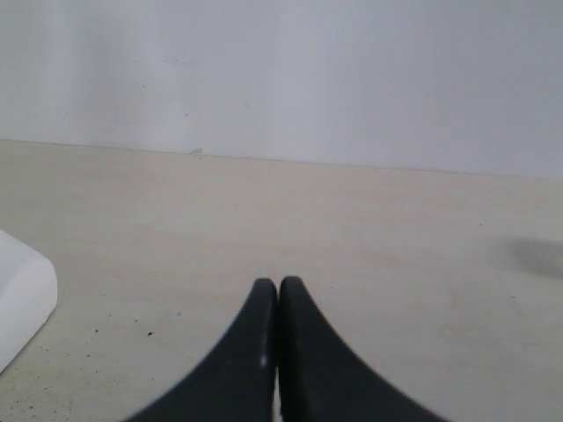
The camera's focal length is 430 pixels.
Quick one: point (280, 314) nearer the lens than point (26, 169)? (yes/no)
Yes
How much distance lies between point (280, 314) and point (481, 33), point to point (cm)? A rough figure will do.
60 centimetres
Which of these two is further from the camera: point (142, 372), point (481, 33)?
Point (481, 33)
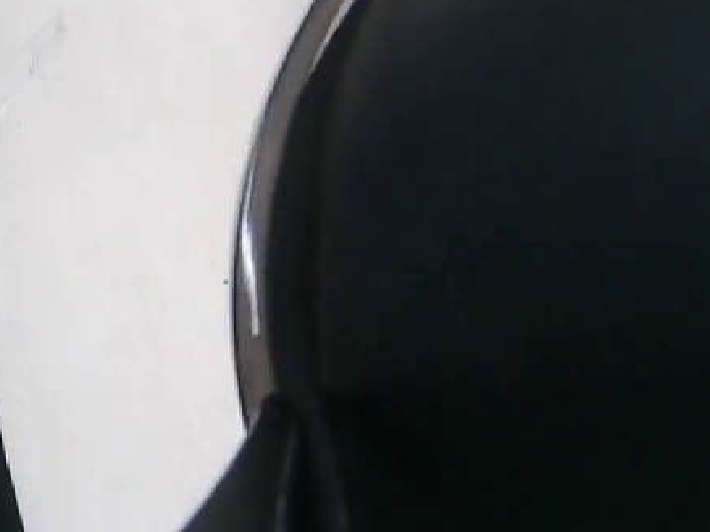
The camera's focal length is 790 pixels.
Quick one: point (218, 413) nearer the lens than point (267, 400)? (yes/no)
No
How much distance lies between point (218, 413) and point (267, 400), point to point (cm)? A rough figure will do.
29 centimetres
Which of these two is further from the camera: point (121, 444), point (421, 527)?
Point (121, 444)
